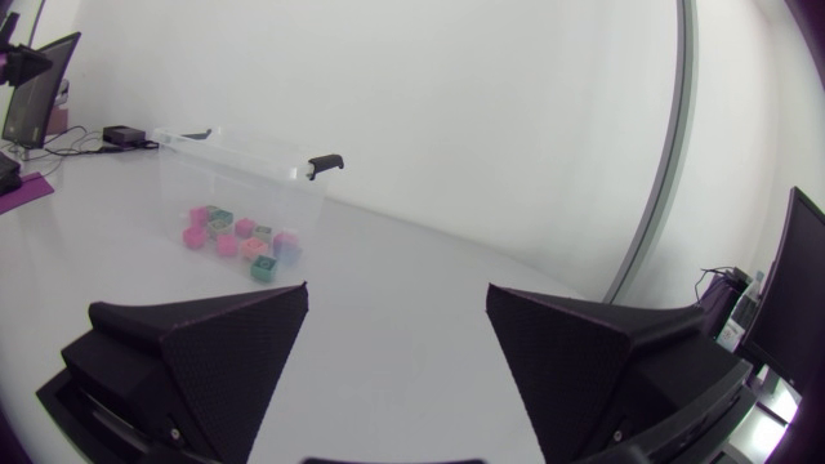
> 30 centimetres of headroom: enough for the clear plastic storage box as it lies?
Yes
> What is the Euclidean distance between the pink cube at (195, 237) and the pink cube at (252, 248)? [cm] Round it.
12 centimetres
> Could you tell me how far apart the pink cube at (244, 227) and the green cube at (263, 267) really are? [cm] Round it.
7 centimetres
